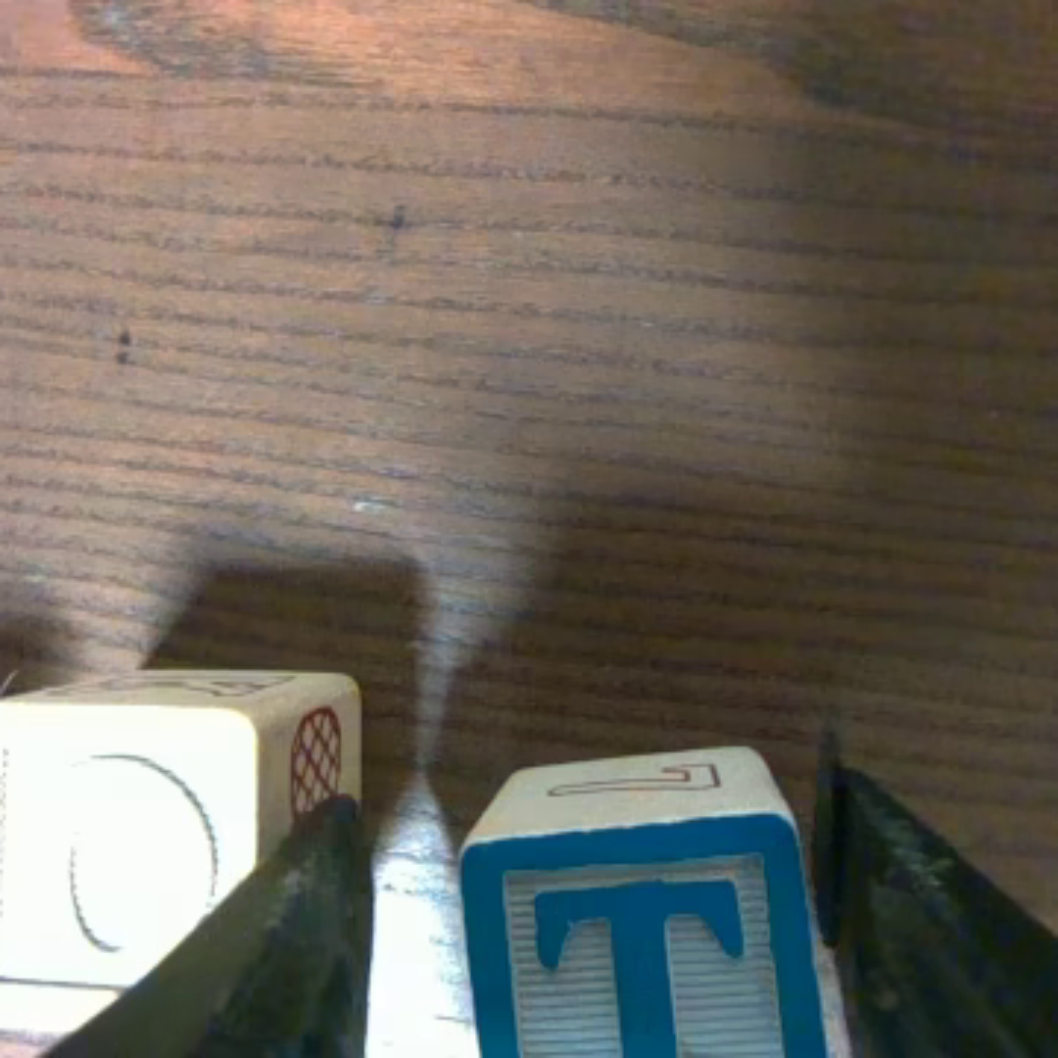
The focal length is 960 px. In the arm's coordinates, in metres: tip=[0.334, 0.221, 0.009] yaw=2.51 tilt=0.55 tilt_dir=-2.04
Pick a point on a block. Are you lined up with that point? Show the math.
Block: at (630, 865)
Where the gripper would land: (570, 874)
Offset right in the image: about 0.006 m
Offset up in the image: about 0.005 m
Image right, in the arm's axes = (cos(yaw), sin(yaw)) = (cos(2.51), sin(2.51)) = (-0.807, 0.590)
Image up, in the arm's axes = (-sin(yaw), cos(yaw)) = (-0.590, -0.807)
Move = offset right * image right + offset up * image up = 0.006 * (-0.807, 0.590) + 0.005 * (-0.590, -0.807) = (-0.008, 0.000) m
New position = tip + move = (0.334, 0.221) + (-0.008, 0.000) = (0.326, 0.221) m
Distance to move = sqrt((-0.008)^2 + 0.000^2) = 0.008 m
Lined up (within 0.02 m)? 0.008 < 0.02, so yes
